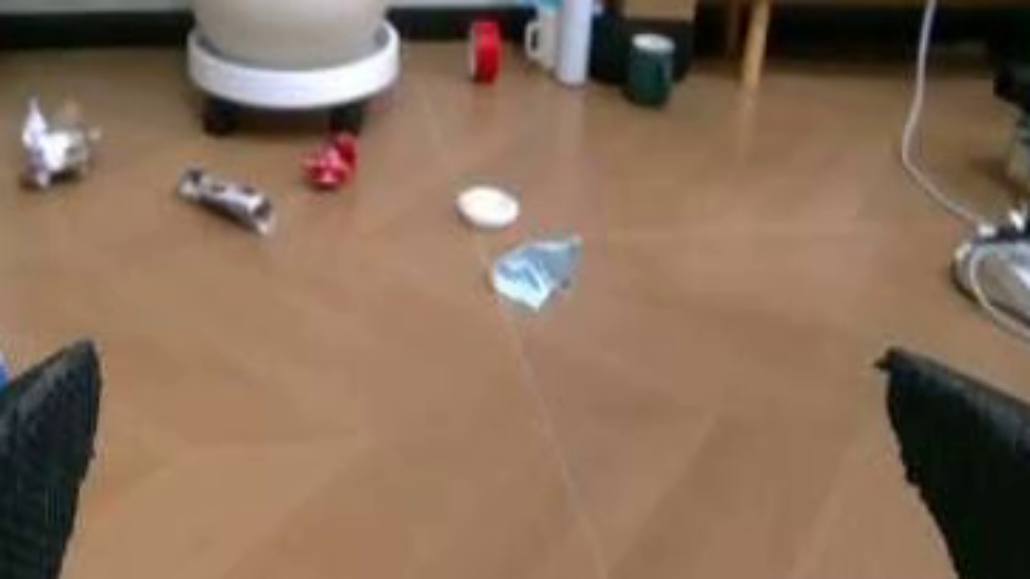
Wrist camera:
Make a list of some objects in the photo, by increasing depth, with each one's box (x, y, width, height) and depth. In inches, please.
1. white round lid: [457, 184, 65, 46], 55.8 in
2. crumpled red can: [304, 133, 54, 57], 57.9 in
3. dark green cup: [624, 34, 51, 74], 69.9 in
4. red tape roll: [468, 20, 34, 65], 73.4 in

